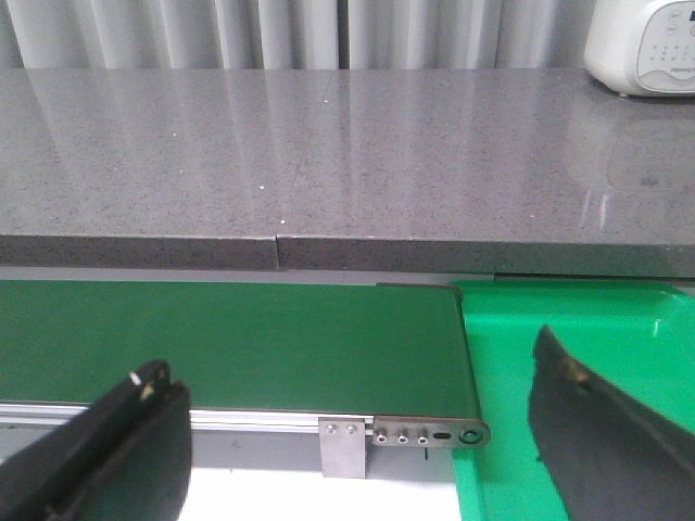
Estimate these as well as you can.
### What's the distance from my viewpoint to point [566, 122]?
Depth: 79.3 cm.

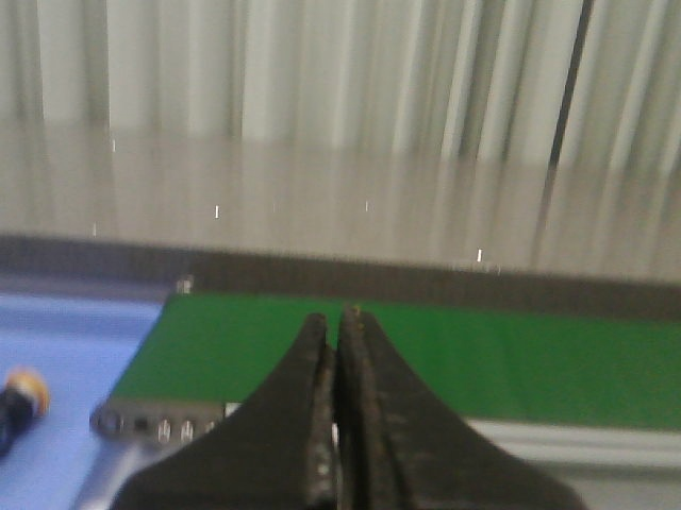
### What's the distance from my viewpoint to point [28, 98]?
Depth: 112.8 cm.

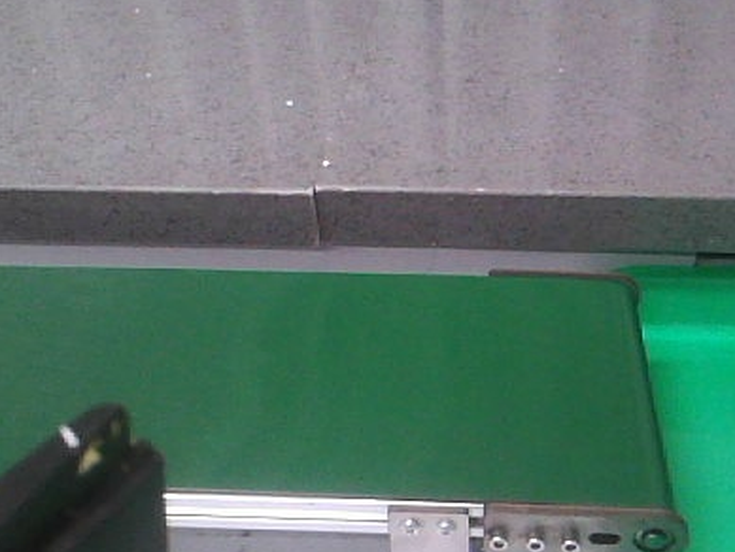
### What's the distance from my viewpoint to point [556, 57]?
Depth: 66.8 cm.

